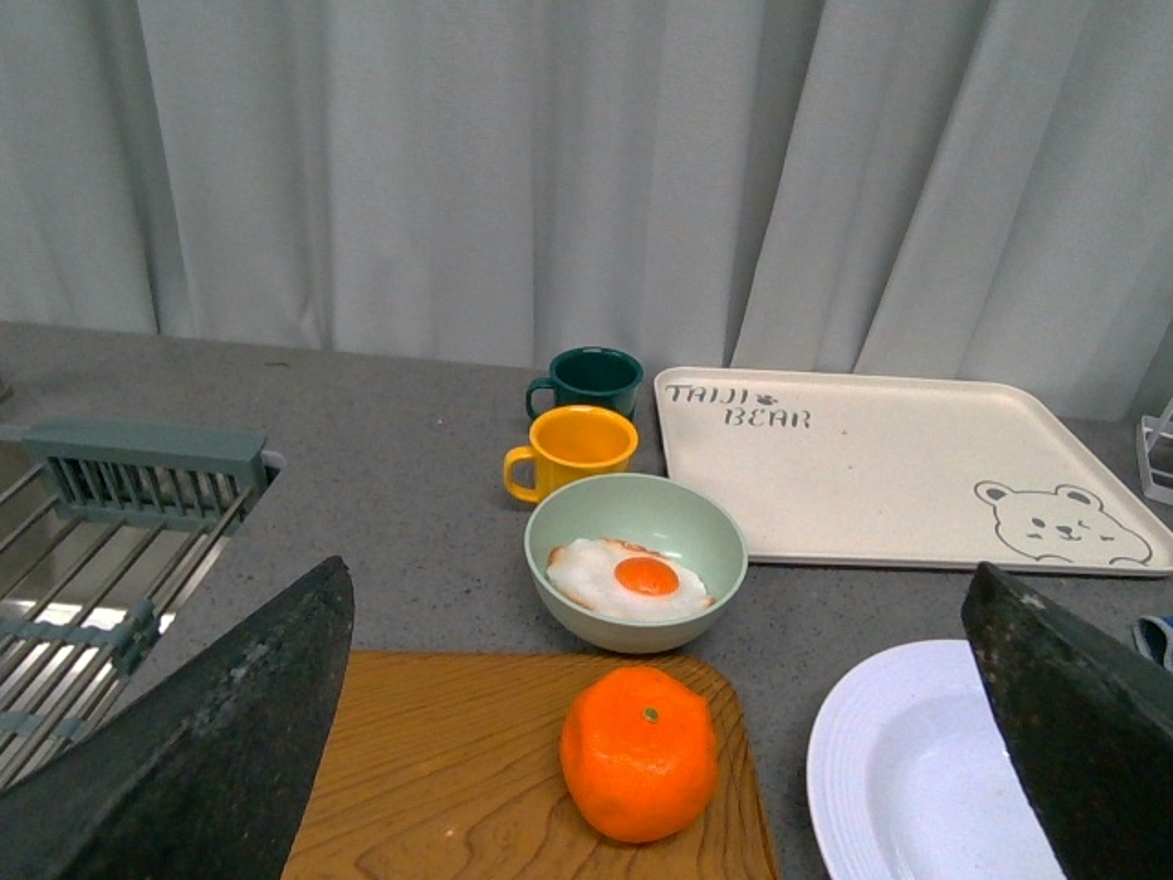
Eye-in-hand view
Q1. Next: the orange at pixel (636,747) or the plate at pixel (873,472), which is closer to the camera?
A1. I'd say the orange.

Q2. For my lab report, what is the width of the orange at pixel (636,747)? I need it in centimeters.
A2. Something like 7.0 centimeters.

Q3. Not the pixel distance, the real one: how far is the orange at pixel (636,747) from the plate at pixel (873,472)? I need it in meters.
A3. I'd say 0.389 meters.

